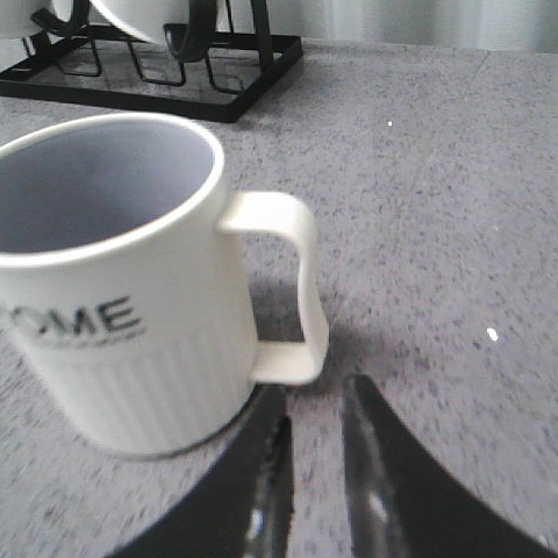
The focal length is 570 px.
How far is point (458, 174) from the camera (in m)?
0.316
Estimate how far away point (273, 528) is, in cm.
7.7
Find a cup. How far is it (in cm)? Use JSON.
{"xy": [113, 280], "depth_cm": 14.1}
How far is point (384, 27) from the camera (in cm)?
50.2
